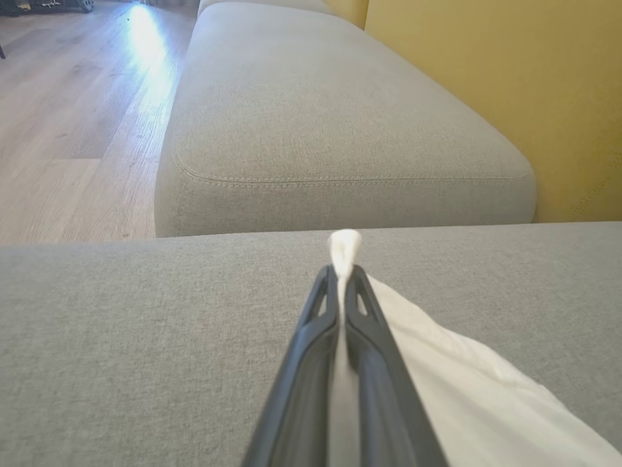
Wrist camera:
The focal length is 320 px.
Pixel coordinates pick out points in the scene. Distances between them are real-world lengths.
1. Based on this photo, what's the distance between the point at (149, 246) and the point at (237, 152)? Roughly is fine. Spell it out.
Eighteen centimetres.
2. How far from the point at (446, 213) is the point at (100, 115)? Roughly is fine. Spell it out.
One hundred twenty-seven centimetres.
3. How far is it from the point at (100, 227) over to the point at (474, 182)? Roughly is fine. Spell it out.
Eighty-one centimetres.
4. For the point at (100, 227) and the point at (149, 246), how much farther from the camera is the first? Roughly is fine. Spell it out.
Fifty-five centimetres.
5. I'd like to know how much farther the point at (100, 115) is than the point at (474, 182) from where the camera is. Roughly is fine. Spell it out.
Seventy-six centimetres.
6. Is the point at (237, 152) nearer the camera than the point at (402, 108), or is it the reverse?
The point at (237, 152).
7. Estimate depth: the point at (446, 213). Roughly is fine. Spell it out.
Forty-two centimetres.
